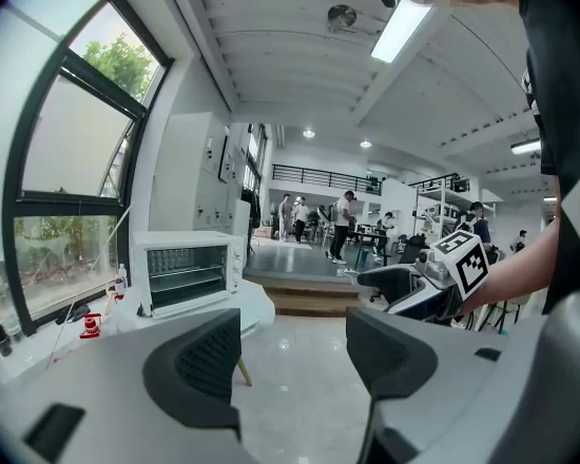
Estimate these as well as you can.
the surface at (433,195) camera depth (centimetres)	210
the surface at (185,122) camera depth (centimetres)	97
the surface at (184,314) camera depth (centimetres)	50
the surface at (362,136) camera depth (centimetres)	223
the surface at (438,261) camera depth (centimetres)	19
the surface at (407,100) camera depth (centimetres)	145
